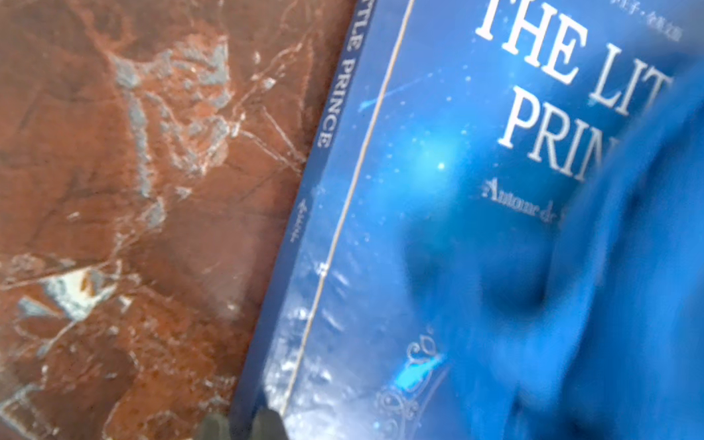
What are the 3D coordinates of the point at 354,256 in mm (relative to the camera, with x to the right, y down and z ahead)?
(0, 8, 108)

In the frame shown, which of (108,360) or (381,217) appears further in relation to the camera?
(381,217)

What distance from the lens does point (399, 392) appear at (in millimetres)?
122

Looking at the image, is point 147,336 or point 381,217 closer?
point 147,336

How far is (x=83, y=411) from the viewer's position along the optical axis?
0.085 metres

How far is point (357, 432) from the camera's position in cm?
11.8

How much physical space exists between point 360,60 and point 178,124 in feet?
0.139

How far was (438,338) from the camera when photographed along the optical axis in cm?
12.4

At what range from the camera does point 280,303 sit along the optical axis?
10.1 centimetres

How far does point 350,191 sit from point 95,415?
7.1 centimetres

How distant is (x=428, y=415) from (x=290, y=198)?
66mm

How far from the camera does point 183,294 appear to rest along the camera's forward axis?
0.301 feet

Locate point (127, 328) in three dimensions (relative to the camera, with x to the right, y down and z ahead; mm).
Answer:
(-47, 21, 87)

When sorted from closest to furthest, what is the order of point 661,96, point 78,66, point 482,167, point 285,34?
point 78,66
point 285,34
point 482,167
point 661,96

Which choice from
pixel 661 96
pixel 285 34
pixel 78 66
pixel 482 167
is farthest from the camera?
pixel 661 96

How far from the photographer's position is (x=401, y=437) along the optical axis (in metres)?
0.125

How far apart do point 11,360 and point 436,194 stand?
0.327 ft

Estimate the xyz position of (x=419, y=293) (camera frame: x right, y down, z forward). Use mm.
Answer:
(15, 16, 120)

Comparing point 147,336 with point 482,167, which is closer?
point 147,336

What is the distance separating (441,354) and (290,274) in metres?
0.048

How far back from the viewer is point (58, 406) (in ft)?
0.268

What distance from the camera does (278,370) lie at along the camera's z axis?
0.103m
